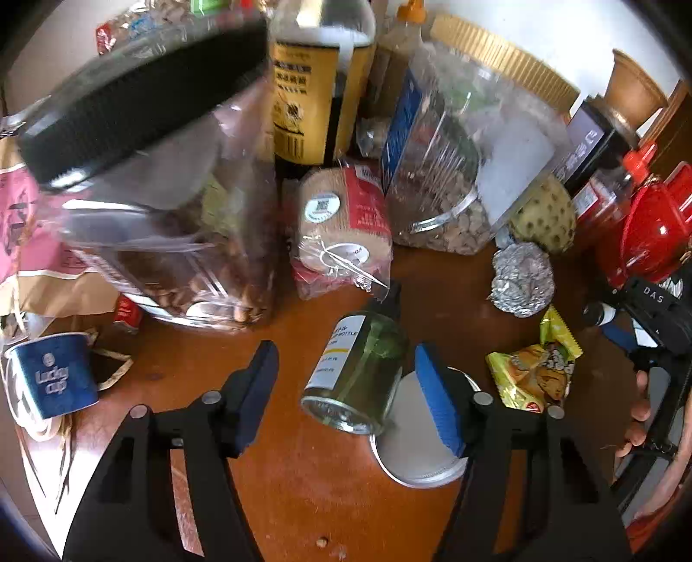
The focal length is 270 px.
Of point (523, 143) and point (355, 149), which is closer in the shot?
point (523, 143)

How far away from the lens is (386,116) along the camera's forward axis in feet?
0.79

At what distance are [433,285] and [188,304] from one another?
155 millimetres

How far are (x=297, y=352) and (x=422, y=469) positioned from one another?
10.3 cm

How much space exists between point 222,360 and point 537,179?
0.745ft

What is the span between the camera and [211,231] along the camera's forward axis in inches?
3.11

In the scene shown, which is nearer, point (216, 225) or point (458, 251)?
point (216, 225)

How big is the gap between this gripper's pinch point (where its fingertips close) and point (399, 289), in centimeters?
6.0

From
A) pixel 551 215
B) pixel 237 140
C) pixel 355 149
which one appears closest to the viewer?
pixel 237 140

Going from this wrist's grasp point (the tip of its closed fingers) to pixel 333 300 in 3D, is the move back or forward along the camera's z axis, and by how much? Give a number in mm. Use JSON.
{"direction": "forward", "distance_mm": 36}

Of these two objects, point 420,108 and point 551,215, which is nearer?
point 420,108

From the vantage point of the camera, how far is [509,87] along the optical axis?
76 mm

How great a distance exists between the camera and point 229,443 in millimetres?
62

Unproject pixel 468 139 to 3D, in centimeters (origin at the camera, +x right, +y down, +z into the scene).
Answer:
(6.1, -7.0, 10.9)

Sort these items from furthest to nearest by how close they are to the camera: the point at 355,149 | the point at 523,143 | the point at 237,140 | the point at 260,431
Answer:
the point at 355,149, the point at 260,431, the point at 523,143, the point at 237,140

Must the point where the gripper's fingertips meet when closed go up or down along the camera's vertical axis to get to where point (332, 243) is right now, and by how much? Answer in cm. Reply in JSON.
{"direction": "up", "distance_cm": 5.3}

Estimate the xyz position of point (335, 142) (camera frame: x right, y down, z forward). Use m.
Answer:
(-0.008, -0.097, 0.171)

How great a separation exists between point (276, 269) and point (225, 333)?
0.05m

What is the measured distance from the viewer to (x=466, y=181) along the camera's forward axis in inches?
5.29

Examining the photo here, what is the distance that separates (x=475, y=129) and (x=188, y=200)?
0.12 metres

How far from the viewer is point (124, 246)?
0.06m

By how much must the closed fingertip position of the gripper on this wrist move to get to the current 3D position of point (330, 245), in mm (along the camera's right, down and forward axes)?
(-8, -52, 7)

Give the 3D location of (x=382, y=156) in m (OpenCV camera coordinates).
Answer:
(0.029, -0.097, 0.193)

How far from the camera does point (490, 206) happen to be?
0.15 m

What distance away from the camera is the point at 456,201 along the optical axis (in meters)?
0.15

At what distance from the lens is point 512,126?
0.09 meters

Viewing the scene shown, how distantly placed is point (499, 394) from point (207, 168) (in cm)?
20.4
